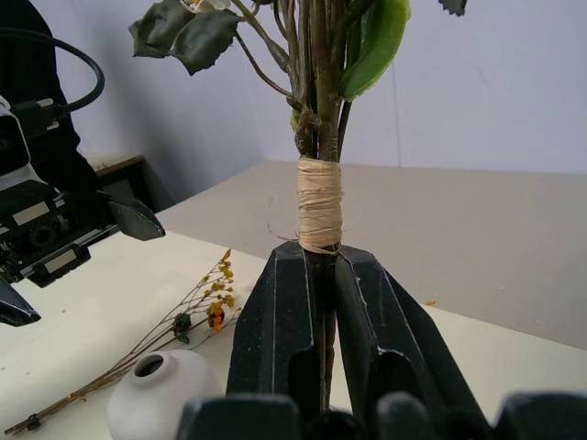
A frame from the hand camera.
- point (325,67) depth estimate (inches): 3.5
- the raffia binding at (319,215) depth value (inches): 3.5
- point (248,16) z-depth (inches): 4.4
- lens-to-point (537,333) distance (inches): 12.6
